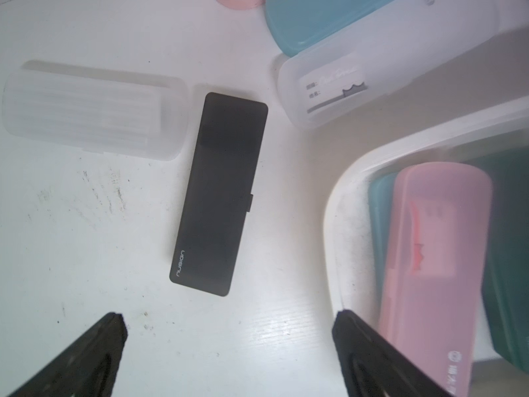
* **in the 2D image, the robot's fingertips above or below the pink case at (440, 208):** below
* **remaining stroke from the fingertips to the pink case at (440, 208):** 115 mm
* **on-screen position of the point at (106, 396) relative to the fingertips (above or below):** below
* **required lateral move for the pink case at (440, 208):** right
